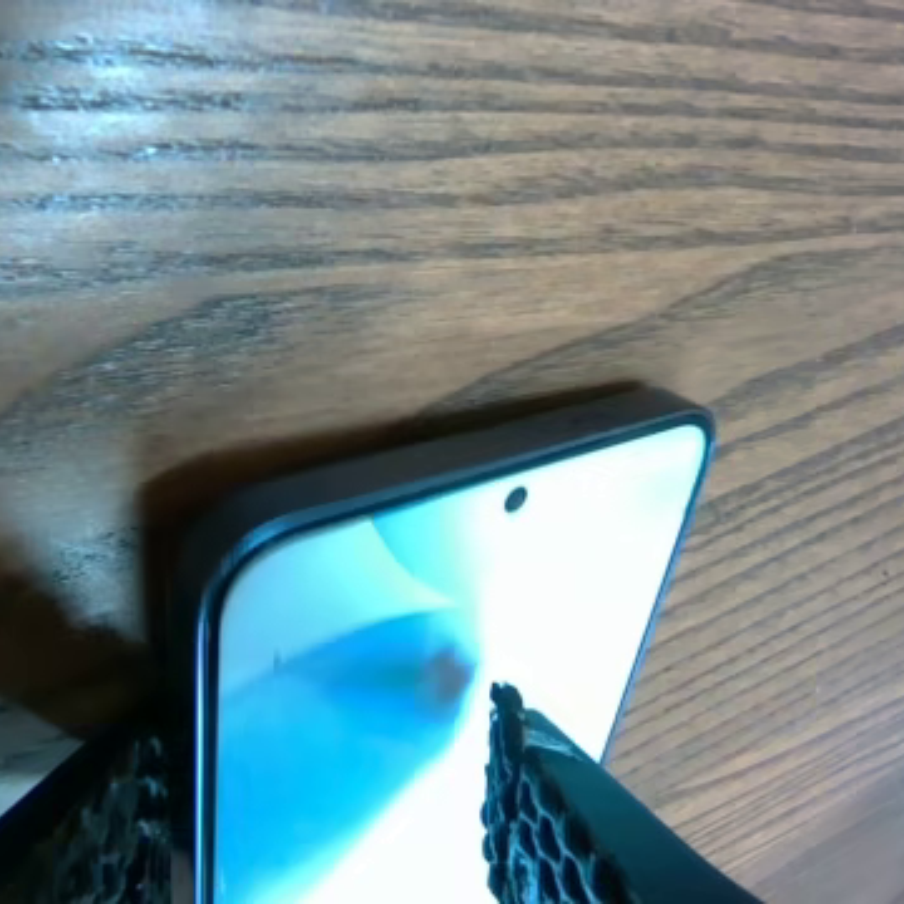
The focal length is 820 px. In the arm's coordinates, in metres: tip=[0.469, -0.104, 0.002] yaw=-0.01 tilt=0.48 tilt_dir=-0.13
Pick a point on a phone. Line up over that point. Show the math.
Phone: at (448, 566)
Where the gripper would land: (328, 741)
Offset right in the picture ≈ 0.014 m
Offset up in the picture ≈ 0.021 m
Picture right, in the arm's axes = (cos(yaw), sin(yaw)) = (cos(-0.01), sin(-0.01)) = (1.000, -0.010)
Picture up, in the arm's axes = (-sin(yaw), cos(yaw)) = (0.010, 1.000)
Move = offset right × picture right + offset up × picture up = 0.014 × (1.000, -0.010) + 0.021 × (0.010, 1.000) = (0.014, 0.021) m
Target = tip + move = (0.469, -0.104) + (0.014, 0.021) = (0.483, -0.083) m
Length of the move = √(0.014² + 0.021²) = 0.025 m
Lined up to begin with (within 0.02 m)? 0.025 ≥ 0.02, so no
